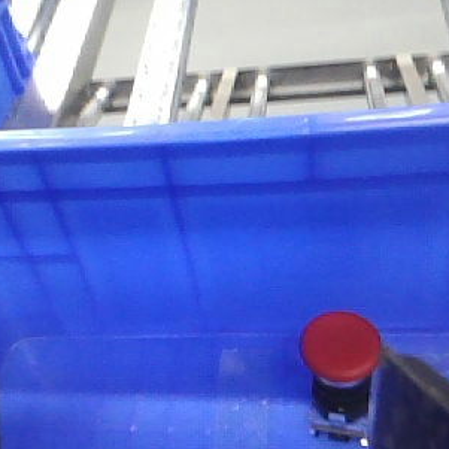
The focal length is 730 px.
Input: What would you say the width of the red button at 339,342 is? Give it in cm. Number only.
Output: 3.6
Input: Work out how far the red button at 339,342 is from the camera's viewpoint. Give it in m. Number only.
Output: 0.352
